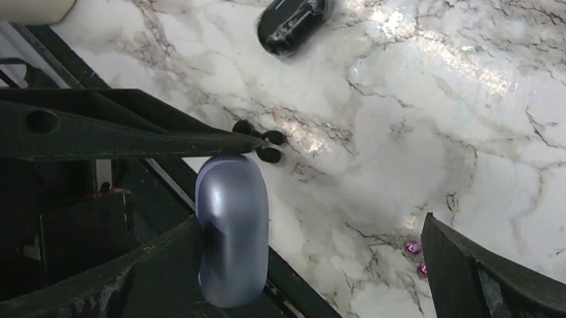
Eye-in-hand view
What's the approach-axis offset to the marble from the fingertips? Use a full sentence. Looking down the gripper's axis, the fingertips are behind the marble by 0.132 metres.
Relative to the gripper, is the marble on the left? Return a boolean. False
